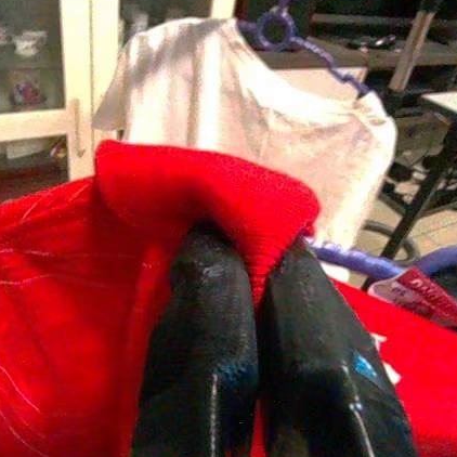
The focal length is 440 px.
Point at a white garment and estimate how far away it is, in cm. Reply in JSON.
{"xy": [191, 87], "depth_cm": 56.6}
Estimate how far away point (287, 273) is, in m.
0.069
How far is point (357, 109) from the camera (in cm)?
53.5
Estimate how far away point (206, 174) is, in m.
0.082
